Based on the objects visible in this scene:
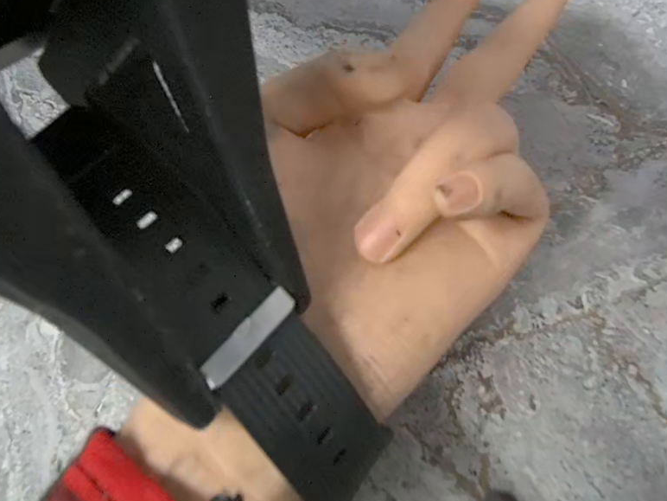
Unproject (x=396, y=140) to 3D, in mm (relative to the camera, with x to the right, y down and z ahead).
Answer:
(17, -28, 151)

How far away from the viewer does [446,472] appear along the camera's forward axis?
16.3 centimetres

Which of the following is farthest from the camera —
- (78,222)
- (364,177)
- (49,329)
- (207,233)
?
(49,329)

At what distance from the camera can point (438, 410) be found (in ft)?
0.56

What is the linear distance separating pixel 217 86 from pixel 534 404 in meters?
0.12

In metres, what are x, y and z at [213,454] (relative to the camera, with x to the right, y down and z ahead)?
(-0.024, 0.037, 0.121)

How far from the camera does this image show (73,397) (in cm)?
19.8

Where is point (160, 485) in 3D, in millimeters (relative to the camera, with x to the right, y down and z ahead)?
(-33, 42, 119)

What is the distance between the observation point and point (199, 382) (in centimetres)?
11.2

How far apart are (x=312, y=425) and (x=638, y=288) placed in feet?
0.38

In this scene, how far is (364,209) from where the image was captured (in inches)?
5.61

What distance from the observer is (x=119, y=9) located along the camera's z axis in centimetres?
9.8

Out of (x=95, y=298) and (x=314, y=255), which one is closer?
(x=95, y=298)

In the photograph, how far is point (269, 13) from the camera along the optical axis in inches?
10.99

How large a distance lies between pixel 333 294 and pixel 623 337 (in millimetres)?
94

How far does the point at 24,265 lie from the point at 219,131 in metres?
0.04

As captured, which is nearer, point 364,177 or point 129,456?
point 129,456

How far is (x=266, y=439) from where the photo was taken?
0.382ft

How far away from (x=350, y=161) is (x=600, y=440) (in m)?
0.10

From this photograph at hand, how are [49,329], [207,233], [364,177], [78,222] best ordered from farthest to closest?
[49,329], [364,177], [207,233], [78,222]

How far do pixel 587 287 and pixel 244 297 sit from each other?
0.378ft

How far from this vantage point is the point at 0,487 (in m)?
0.19
